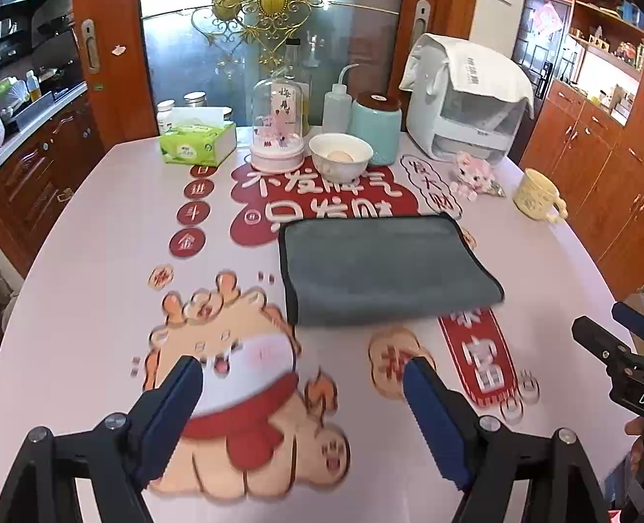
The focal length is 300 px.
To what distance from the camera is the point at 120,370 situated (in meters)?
0.27

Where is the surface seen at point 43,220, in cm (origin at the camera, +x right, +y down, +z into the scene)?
(-135.2, -23.6, 100.0)

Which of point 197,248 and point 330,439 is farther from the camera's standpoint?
point 197,248

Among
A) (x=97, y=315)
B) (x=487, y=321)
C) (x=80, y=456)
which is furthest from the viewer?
(x=487, y=321)

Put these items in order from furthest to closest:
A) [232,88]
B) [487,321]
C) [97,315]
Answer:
1. [232,88]
2. [487,321]
3. [97,315]

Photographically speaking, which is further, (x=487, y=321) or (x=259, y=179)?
(x=259, y=179)

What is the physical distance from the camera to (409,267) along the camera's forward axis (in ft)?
1.30

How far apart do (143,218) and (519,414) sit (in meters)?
0.62

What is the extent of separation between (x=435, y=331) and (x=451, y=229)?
0.638ft

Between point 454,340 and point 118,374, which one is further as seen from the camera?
point 454,340

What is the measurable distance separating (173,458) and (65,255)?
1.244ft

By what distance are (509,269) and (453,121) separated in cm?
33.7

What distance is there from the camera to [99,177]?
1.692 ft

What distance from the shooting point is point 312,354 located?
317 mm

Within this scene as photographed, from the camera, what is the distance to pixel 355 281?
1.210ft

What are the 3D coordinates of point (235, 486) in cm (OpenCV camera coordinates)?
(-7.7, 20.8, 21.3)

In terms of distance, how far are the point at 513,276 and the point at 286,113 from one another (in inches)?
19.07

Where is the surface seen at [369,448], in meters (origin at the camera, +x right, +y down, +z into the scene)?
(0.050, 0.181, 0.253)

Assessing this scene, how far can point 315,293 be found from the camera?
338 mm

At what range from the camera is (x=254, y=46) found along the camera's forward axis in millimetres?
570

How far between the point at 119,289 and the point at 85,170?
5.452 ft

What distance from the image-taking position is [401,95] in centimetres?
67.6

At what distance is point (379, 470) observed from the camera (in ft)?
0.78
